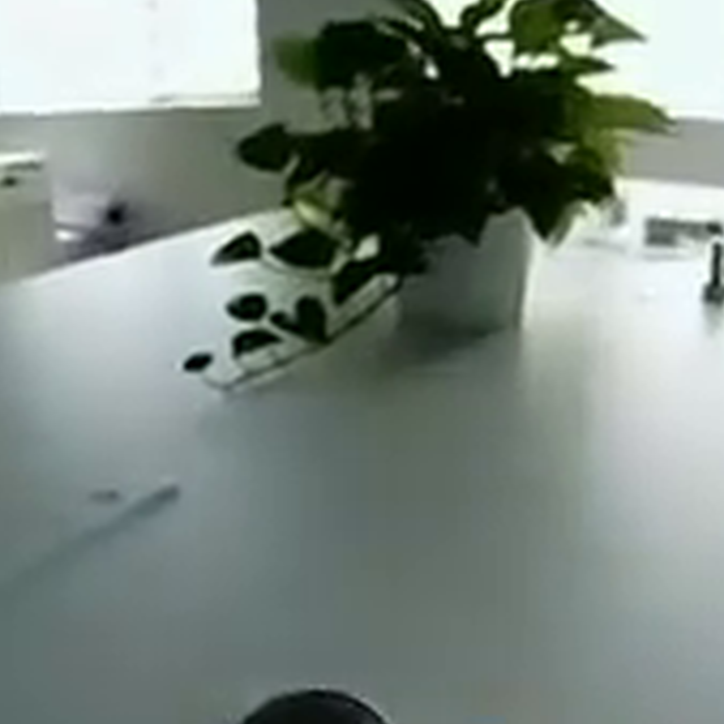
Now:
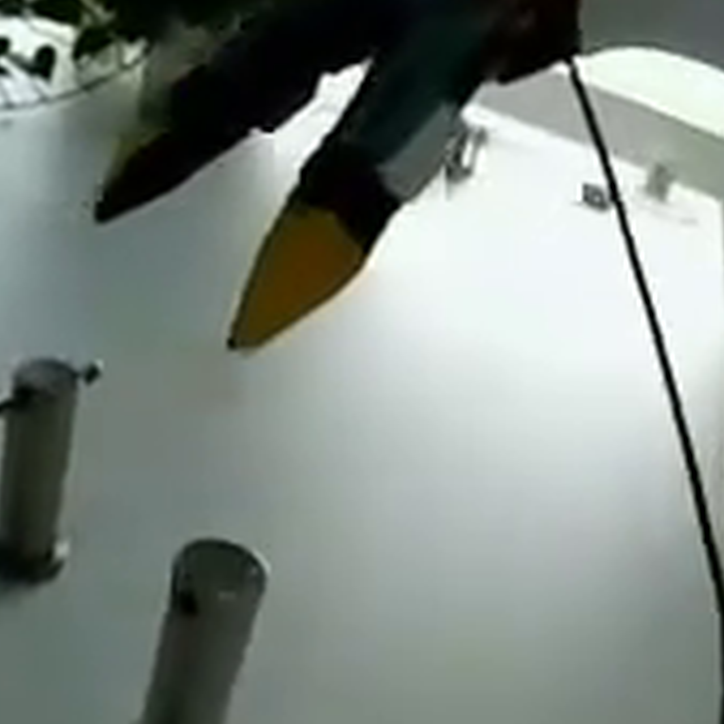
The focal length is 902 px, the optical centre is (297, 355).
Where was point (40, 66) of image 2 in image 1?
[307, 322]
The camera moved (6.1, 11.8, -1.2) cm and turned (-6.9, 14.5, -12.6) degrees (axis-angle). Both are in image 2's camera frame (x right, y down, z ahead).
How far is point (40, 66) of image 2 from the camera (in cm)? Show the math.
Match in image 1: (307, 322)
Lens distortion: too large to triangulate
Estimated depth ≈ 71.8 cm
